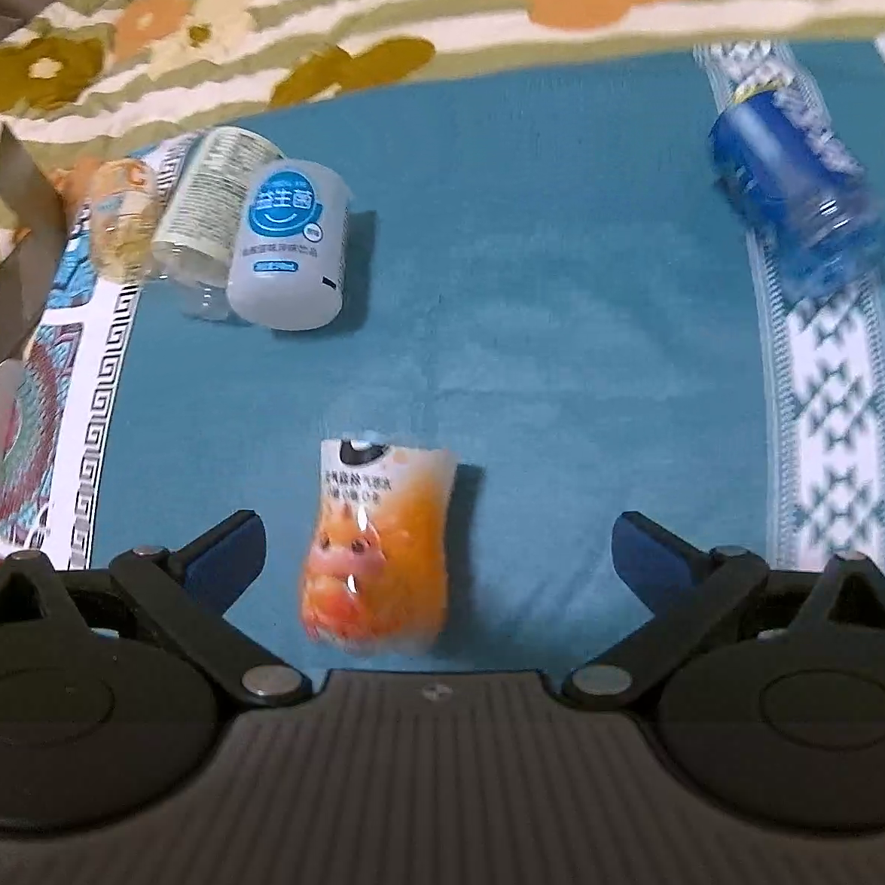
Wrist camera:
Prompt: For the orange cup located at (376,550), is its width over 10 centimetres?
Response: No.

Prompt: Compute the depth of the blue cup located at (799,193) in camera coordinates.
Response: Approx. 18.6 centimetres.

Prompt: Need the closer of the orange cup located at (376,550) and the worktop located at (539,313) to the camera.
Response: The orange cup.

